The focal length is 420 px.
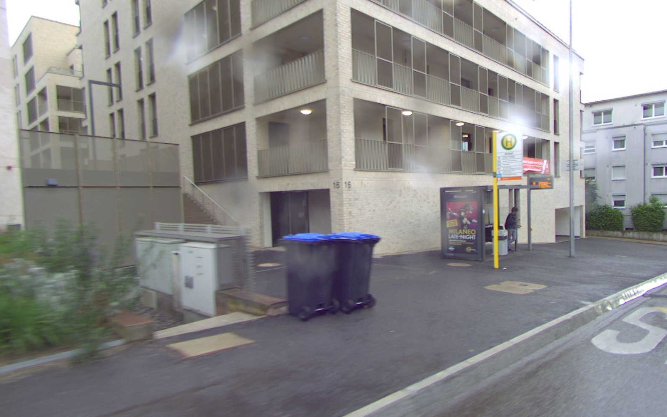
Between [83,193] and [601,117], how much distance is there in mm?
46605

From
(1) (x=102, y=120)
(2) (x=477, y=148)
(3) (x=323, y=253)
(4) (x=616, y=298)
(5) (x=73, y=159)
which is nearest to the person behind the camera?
(3) (x=323, y=253)

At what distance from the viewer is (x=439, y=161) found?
59.3ft

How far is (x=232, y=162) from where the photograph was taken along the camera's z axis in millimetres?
18579

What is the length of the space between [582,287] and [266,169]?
11830 millimetres

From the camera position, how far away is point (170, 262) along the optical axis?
25.5ft

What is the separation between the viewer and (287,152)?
15834mm

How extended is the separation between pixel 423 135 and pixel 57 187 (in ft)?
41.6

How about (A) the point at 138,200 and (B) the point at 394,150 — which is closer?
(A) the point at 138,200

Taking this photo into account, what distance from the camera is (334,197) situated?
46.4 feet

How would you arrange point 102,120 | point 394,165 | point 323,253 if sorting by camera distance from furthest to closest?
point 102,120, point 394,165, point 323,253

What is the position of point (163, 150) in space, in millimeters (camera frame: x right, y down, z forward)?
(-5952, -1945, 14922)

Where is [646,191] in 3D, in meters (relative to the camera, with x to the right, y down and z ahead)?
(29.10, -1.56, 38.27)

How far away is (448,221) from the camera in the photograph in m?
14.5

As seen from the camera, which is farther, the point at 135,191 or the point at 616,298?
the point at 135,191

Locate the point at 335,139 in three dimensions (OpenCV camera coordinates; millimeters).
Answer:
(76, -2209, 13957)

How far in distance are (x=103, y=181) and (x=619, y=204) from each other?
144ft

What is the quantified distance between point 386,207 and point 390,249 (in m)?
1.51

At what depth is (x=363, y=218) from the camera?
14.5 metres

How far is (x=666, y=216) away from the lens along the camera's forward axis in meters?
35.7

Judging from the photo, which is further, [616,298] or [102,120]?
[102,120]

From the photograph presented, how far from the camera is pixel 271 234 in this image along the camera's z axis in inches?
848

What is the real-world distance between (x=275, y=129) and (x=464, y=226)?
36.1ft
